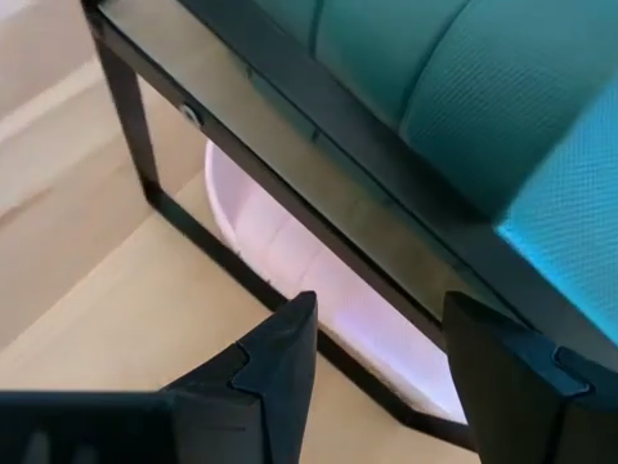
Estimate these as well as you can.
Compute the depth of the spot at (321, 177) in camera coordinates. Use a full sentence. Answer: The distance from the camera to the spot at (321, 177) comes out to 4.2 in.
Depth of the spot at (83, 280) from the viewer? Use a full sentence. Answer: Relative to the camera, the spot at (83, 280) sits at a depth of 9.0 in.
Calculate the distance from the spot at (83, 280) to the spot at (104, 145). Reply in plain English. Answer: Straight-line distance, the spot at (83, 280) to the spot at (104, 145): 3.2 in.
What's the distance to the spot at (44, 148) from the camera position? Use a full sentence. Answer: The camera is separated from the spot at (44, 148) by 9.6 in.
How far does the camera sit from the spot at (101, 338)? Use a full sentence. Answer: The distance between the lens and the spot at (101, 338) is 8.8 in.
